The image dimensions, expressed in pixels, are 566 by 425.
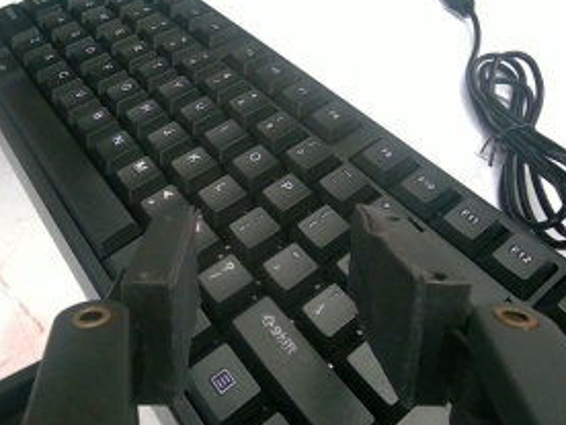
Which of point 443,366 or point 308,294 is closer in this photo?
point 443,366

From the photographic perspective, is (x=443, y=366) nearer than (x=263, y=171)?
Yes

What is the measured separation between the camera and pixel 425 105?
0.753 ft

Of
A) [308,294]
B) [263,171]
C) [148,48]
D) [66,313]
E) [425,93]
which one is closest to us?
[66,313]

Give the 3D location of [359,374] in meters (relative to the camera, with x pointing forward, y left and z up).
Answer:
(0.125, -0.021, -0.045)

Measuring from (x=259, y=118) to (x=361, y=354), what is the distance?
0.105 meters

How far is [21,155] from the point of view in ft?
0.583

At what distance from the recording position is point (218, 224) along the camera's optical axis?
6.11 inches

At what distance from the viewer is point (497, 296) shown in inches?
5.56

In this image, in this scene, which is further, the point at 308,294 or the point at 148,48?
the point at 148,48

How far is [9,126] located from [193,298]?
152 mm

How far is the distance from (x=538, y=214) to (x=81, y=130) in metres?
0.189

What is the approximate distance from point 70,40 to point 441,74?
0.194 metres

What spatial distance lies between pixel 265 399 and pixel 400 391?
5.5cm

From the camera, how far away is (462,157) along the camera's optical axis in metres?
0.209

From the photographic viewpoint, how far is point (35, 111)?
188 mm

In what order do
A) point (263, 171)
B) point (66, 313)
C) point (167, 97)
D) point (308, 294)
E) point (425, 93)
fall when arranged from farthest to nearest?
point (425, 93) → point (167, 97) → point (263, 171) → point (308, 294) → point (66, 313)

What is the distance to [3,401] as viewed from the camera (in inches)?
2.29

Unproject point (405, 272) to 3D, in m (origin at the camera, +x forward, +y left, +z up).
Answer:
(0.076, -0.020, -0.010)

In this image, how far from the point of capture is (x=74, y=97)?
0.191 metres

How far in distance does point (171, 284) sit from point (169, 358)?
1.3 centimetres

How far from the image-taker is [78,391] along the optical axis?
2.07 inches

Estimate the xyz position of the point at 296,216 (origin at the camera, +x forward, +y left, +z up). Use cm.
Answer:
(15.9, -0.4, -0.2)
